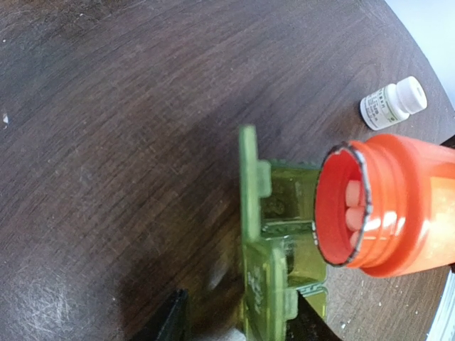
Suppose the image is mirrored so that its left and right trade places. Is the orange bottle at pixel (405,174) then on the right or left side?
left

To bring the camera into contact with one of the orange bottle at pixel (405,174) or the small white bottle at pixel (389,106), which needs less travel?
the orange bottle

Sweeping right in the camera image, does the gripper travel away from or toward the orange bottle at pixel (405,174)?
toward

